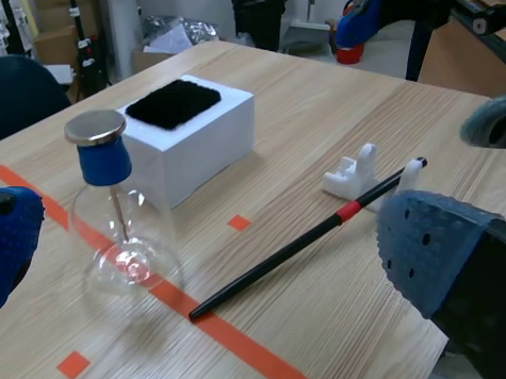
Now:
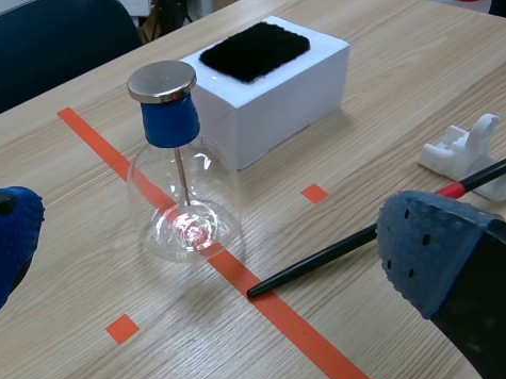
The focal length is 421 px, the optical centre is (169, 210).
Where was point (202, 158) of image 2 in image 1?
[137, 194]
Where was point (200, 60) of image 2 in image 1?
[127, 113]
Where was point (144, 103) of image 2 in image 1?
[80, 146]
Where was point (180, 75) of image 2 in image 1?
[111, 120]
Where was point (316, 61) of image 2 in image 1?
[227, 109]
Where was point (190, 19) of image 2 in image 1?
[111, 84]
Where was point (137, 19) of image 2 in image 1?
[61, 86]
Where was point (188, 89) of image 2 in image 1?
[119, 133]
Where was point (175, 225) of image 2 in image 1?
[116, 262]
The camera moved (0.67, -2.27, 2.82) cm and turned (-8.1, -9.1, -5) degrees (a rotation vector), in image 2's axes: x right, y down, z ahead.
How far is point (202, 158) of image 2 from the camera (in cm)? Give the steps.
Same point in image 1: (137, 194)
Lens distortion: small
Corrected for the turn = (137, 194) rotated by (8.1, 9.1, 5) degrees = (208, 134)
Disparity in y = 134 − 158 = -24 px
Pixels from centre = 134 − 210 = -76 px
Depth = (focal length × move down − pixels from centre × move ahead) ÷ disparity = (421 × (-2.27) − (-76) × 2.82) ÷ (-24) = (-955.67 − (-214.32)) ÷ (-24) = -741.35 ÷ (-24) = 30.9 cm
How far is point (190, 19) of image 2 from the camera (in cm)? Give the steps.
Same point in image 1: (111, 84)
Lens distortion: small
Corrected for the turn = (111, 84) rotated by (8.1, 9.1, 5) degrees = (191, 15)
Disparity in y = 15 − 19 = -4 px, too small to triangulate
Depth ≈ 235.4 cm
